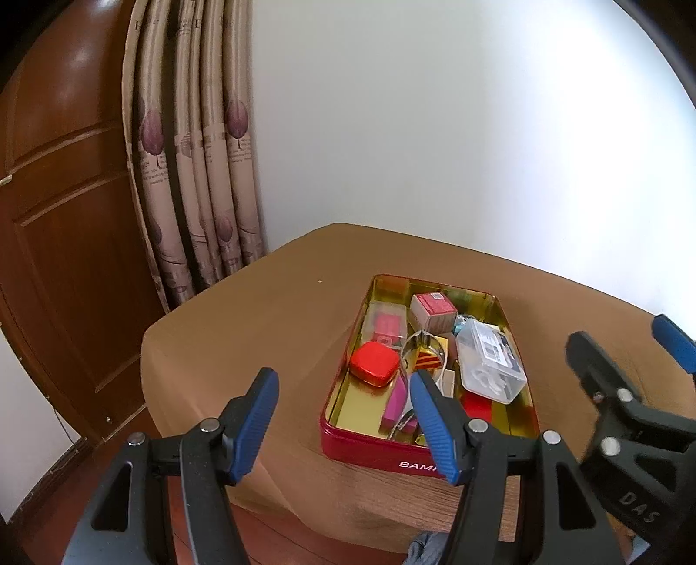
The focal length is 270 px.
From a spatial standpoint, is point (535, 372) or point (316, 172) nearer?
point (535, 372)

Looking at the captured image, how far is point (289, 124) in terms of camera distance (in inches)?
25.75

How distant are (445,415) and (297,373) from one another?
0.768 feet

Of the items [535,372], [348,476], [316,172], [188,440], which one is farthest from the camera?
[316,172]

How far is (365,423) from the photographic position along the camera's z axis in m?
0.232

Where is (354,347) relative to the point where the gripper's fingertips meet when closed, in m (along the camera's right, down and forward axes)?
(0.010, 0.023, 0.154)

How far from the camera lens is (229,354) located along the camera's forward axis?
1.022 ft

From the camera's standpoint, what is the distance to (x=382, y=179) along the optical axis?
63.0 centimetres

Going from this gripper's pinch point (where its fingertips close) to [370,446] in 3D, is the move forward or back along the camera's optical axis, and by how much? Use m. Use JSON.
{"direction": "forward", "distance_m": 0.036}

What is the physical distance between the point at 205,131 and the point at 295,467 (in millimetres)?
844

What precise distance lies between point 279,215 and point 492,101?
72.0cm

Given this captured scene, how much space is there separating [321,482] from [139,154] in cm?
80.0

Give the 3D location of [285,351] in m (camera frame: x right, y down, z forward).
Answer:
(-0.074, 0.071, 0.319)

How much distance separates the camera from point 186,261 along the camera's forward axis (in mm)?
704

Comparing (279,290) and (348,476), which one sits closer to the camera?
(348,476)

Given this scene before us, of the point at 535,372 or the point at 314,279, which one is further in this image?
the point at 314,279

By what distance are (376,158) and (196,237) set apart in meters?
0.563

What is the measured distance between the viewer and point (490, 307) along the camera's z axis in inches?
13.16

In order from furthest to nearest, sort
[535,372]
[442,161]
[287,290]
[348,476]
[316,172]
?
[316,172] > [442,161] > [287,290] > [535,372] > [348,476]

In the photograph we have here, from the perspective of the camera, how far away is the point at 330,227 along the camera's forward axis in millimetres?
711

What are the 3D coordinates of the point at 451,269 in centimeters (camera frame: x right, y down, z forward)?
(21.9, -5.3, 51.6)

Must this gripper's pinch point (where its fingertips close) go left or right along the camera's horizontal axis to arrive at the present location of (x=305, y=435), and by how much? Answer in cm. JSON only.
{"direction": "left", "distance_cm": 3.7}

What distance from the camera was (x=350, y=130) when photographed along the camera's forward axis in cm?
59.4

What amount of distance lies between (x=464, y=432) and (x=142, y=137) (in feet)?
2.677

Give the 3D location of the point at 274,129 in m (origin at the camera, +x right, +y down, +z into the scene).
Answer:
(-0.216, -0.510, 0.682)

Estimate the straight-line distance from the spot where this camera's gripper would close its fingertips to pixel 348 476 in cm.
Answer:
13.4

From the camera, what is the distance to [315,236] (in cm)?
65.4
